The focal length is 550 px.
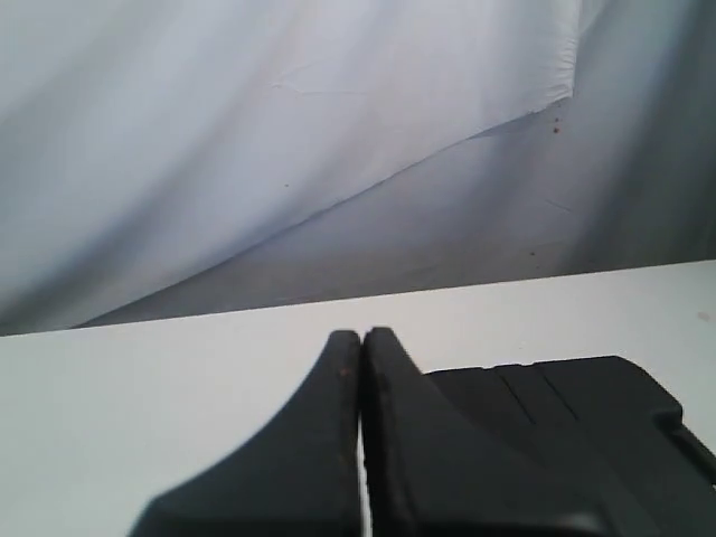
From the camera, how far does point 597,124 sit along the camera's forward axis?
3.397 ft

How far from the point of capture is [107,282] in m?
0.86

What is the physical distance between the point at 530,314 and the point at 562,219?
482mm

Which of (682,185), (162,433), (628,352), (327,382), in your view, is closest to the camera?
(327,382)

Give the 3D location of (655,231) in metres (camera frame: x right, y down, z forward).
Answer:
(0.638, -0.027, 1.185)

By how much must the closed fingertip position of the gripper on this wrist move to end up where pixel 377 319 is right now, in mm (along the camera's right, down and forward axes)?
(25, 60, 548)

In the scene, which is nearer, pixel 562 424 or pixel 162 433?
pixel 562 424

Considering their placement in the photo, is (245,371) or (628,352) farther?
(628,352)

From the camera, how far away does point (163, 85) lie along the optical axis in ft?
2.51

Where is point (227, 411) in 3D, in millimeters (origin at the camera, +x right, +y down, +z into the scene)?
(-120, 156, 516)

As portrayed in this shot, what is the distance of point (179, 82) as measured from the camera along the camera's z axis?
0.77 meters

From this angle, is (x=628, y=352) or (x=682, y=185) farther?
(x=682, y=185)

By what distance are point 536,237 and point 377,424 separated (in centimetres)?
108.5

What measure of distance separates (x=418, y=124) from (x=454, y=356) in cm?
45.4

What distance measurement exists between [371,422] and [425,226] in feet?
3.07

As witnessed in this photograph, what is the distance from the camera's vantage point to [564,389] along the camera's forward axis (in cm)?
47.8

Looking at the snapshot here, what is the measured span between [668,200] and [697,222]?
4.56 inches

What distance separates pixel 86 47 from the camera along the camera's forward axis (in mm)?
717

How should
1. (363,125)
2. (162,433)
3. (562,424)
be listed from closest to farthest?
(562,424)
(162,433)
(363,125)

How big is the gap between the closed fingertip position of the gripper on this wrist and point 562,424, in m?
0.38

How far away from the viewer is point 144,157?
795 millimetres

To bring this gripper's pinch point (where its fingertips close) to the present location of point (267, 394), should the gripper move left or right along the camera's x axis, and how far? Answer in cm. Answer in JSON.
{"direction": "left", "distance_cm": 8.8}

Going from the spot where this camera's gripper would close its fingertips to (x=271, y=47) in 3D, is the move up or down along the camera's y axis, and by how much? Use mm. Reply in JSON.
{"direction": "up", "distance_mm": 313}

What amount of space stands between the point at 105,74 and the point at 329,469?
78.8 cm

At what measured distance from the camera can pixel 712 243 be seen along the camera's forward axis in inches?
48.31

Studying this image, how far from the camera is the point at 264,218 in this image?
2.962 ft

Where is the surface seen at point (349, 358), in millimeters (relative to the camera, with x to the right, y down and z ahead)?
(-1, 21, 100)
